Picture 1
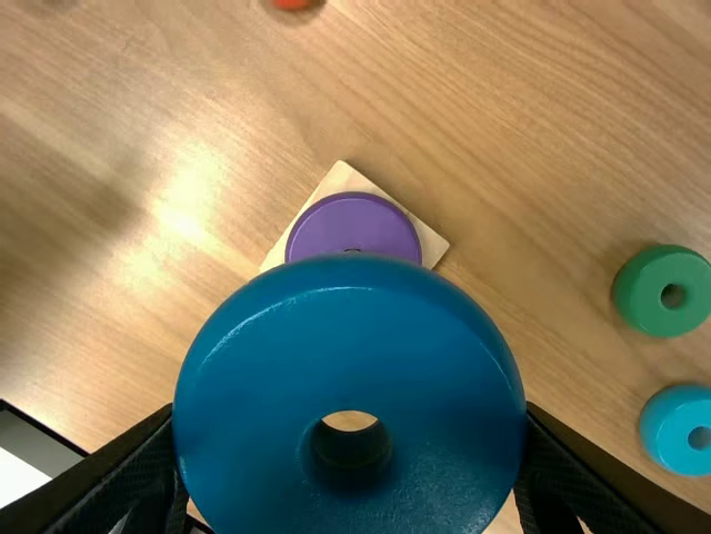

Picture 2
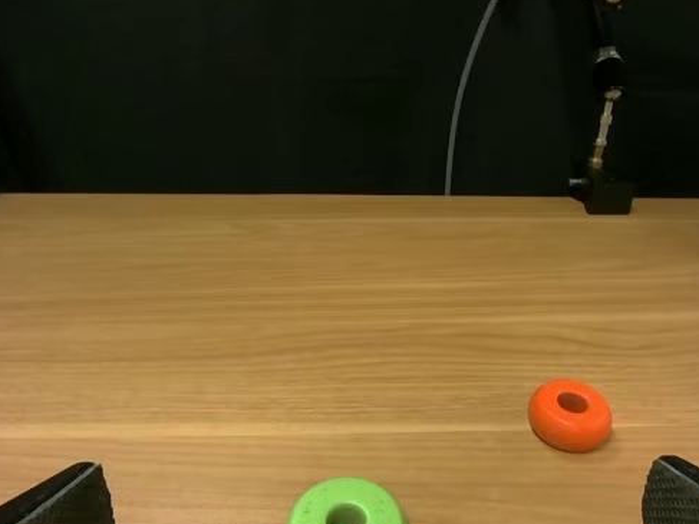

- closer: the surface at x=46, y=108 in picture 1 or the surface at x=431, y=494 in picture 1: surface at x=431, y=494 in picture 1
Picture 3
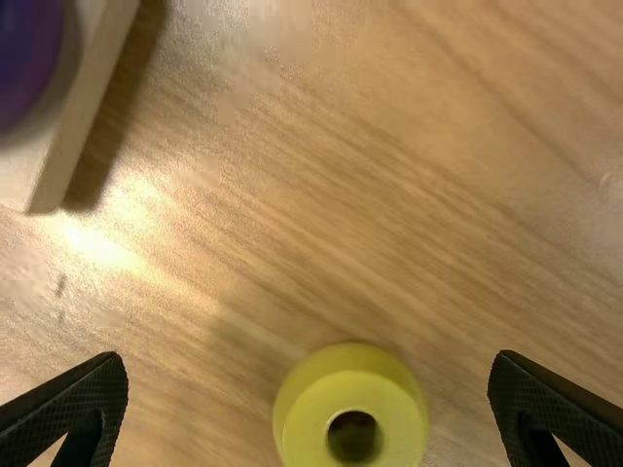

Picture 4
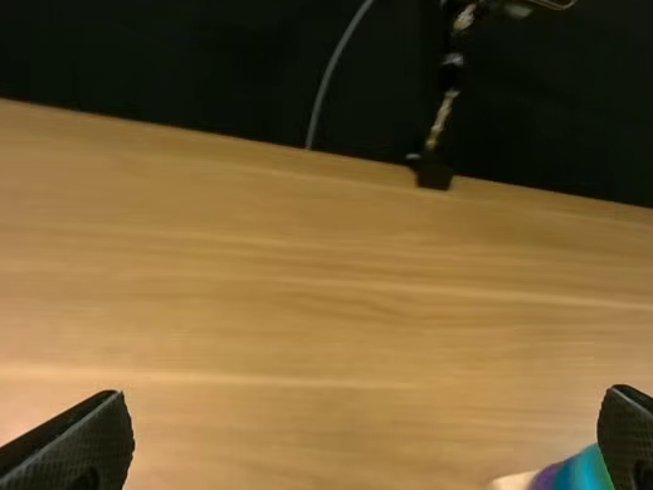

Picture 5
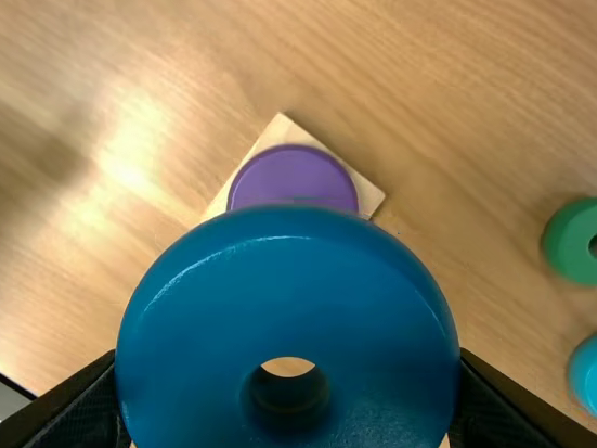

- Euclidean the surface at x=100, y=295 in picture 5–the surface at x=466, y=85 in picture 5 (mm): 284
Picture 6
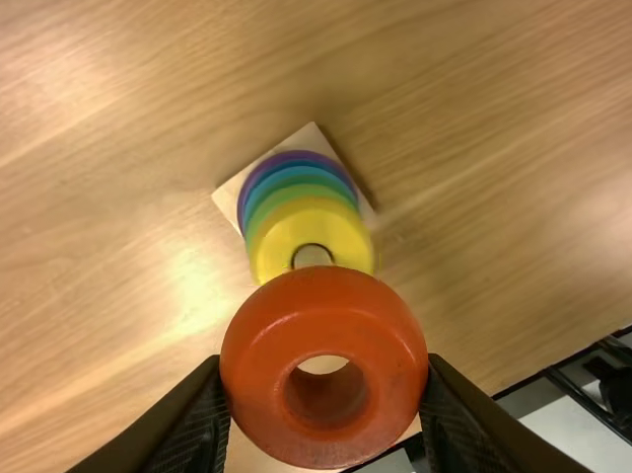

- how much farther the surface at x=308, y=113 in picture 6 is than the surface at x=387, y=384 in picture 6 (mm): 193
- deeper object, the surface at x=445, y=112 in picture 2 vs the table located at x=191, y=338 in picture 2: surface at x=445, y=112 in picture 2
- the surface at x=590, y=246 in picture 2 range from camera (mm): 510
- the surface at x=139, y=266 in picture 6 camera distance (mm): 287
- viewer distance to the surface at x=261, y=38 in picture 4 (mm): 637
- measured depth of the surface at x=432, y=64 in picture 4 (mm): 673
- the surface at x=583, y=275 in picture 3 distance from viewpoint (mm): 129
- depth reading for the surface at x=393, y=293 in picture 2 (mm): 433
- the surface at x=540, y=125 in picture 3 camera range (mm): 125
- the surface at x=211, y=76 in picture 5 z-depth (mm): 265
